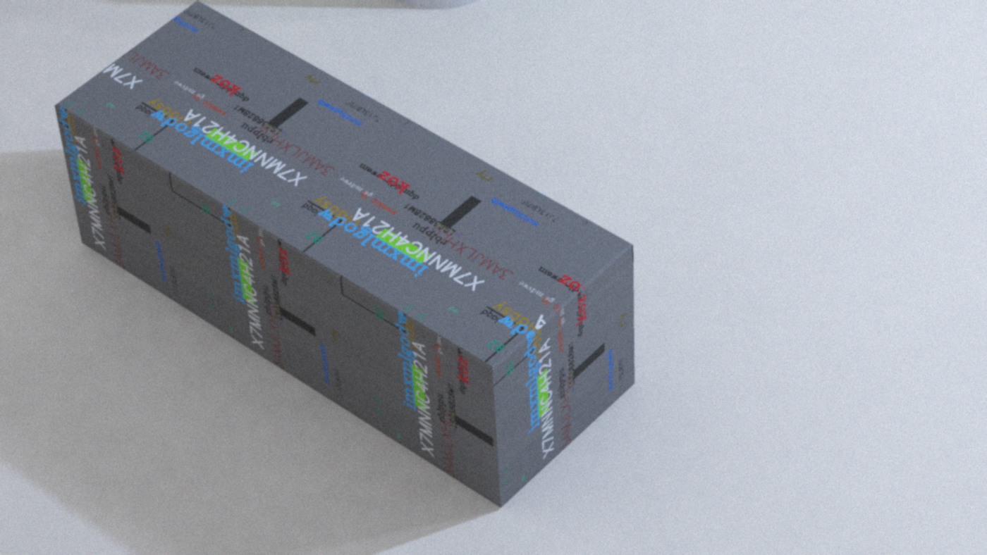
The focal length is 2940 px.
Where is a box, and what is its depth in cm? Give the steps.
Location: (353, 248)
Edges: (93, 76), (611, 404)
Size in pixels = √((611 − 93)² + (404 − 76)²) = 613 px
True size ≈ 22.3 cm
Depth = focal length × true size ÷ size in pixels = 2940 × 22.3 ÷ 613 = 107.0 cm
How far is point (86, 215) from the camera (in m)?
1.09
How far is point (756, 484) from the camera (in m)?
1.02
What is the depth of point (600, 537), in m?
1.00
